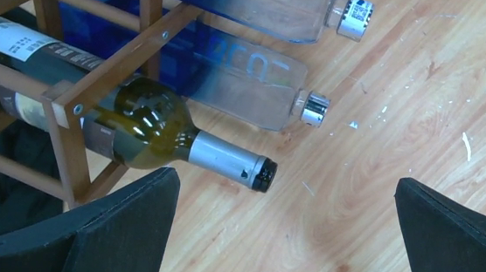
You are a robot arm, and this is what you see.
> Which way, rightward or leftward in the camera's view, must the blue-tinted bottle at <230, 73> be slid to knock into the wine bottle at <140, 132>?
Leftward
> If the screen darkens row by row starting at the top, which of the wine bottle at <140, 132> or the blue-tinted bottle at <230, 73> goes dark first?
The blue-tinted bottle
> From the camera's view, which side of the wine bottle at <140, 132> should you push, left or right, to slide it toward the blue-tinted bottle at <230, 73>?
Left
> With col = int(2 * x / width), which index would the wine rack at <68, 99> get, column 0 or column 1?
Column 0
